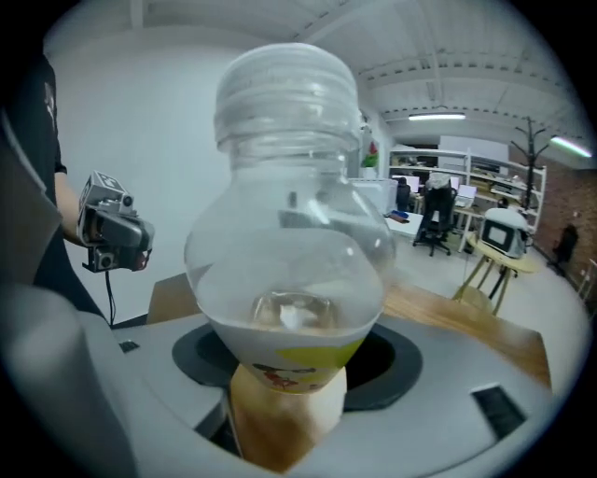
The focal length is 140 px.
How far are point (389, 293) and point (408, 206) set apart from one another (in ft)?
9.374

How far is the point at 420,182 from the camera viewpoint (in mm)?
2408

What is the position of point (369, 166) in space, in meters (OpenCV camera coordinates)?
(0.565, -0.559, 0.950)

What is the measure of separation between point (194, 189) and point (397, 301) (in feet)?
4.316

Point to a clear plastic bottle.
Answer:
[289, 251]

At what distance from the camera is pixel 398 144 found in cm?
329.0

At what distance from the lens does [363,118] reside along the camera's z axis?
1.645 metres

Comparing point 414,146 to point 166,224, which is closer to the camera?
point 166,224

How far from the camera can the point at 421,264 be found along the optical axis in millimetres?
1527

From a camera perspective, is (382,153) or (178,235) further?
(382,153)

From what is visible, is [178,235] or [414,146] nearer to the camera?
[178,235]

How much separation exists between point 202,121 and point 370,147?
1.653 m

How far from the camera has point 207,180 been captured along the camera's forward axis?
0.953 m

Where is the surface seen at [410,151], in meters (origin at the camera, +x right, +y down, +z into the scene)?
(2.790, -2.133, 2.557)

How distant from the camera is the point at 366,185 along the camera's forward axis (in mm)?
900

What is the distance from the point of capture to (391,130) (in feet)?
9.619

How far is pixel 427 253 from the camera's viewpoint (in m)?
1.739

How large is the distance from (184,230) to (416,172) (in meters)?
4.473
